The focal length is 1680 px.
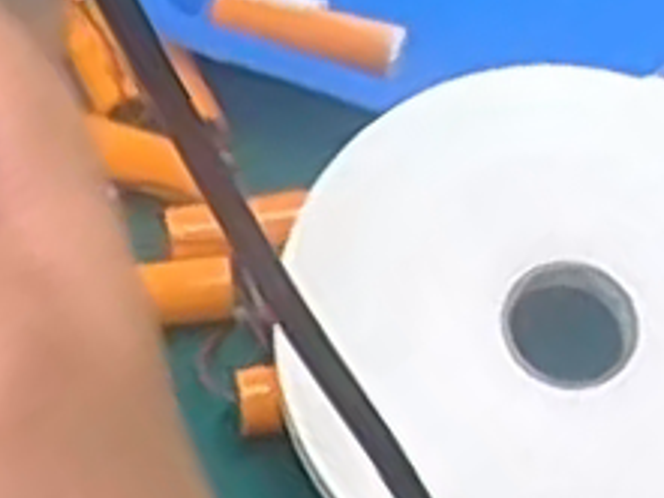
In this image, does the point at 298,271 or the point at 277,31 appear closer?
the point at 298,271

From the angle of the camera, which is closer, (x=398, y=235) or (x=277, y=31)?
(x=398, y=235)

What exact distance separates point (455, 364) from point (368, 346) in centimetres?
2.8

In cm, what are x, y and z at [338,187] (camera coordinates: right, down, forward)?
(0.2, -2.0, 53.7)

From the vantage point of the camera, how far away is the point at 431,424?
0.52 metres

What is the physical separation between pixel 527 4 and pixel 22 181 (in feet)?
1.56

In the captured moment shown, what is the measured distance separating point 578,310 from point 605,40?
16.1 cm

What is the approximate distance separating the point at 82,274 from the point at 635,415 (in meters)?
0.34

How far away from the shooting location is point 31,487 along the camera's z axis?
186 millimetres

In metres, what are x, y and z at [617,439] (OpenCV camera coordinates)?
(0.088, 0.059, 0.522)

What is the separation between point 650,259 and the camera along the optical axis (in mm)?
535

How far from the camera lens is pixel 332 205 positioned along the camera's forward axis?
0.54m

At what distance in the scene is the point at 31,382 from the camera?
0.597ft

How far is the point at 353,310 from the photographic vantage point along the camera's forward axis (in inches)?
20.64

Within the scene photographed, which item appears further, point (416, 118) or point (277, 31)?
point (277, 31)

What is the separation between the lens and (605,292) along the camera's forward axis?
53.4 cm

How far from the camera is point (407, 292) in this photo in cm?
52.7

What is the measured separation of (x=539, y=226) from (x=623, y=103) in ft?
0.17

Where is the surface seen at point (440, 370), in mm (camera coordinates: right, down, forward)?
(33, 37, 522)

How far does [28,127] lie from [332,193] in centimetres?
32.5

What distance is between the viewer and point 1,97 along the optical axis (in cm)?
21.3
